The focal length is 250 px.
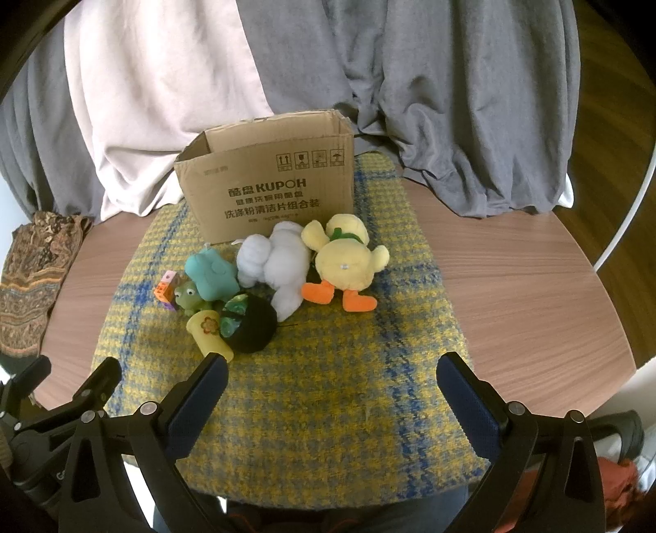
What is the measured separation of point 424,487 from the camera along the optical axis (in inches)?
6.49

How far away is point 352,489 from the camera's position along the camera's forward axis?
0.562 feet

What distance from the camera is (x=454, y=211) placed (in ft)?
1.35

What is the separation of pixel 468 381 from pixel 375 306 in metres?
0.21

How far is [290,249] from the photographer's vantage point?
287 mm

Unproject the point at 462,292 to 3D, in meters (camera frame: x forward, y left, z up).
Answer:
(0.307, -0.175, -0.015)

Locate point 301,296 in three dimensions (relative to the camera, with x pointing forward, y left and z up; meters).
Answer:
(0.280, 0.034, -0.016)

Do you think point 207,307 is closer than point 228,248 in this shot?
Yes

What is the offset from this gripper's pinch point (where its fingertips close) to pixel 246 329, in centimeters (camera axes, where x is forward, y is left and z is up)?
(9.6, 8.1, -0.8)

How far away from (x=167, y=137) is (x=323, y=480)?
62.8 centimetres

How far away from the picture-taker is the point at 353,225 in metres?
0.31

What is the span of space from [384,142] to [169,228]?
1.692 feet

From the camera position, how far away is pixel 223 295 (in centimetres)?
27.6

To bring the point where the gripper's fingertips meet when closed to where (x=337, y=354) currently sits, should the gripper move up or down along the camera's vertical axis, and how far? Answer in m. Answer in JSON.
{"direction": "down", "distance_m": 0.039}

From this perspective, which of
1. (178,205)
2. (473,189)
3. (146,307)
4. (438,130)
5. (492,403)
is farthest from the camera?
(178,205)

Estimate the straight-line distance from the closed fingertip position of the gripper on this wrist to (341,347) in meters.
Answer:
0.14

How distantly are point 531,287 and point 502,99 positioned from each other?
1.124 ft

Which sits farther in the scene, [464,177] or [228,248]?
[464,177]

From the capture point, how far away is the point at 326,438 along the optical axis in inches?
8.01

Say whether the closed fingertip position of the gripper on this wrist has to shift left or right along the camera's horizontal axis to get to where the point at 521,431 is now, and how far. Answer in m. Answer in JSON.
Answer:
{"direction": "right", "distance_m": 0.055}

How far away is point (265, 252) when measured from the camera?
27.8cm

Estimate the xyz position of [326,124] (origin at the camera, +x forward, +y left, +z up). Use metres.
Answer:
(0.367, 0.009, 0.265)

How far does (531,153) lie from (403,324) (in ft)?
1.61

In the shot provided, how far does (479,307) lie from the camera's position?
292mm

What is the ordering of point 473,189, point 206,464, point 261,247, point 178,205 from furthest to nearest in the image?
1. point 178,205
2. point 473,189
3. point 261,247
4. point 206,464

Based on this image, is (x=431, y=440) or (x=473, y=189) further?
(x=473, y=189)

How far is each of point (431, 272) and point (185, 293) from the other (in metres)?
0.31
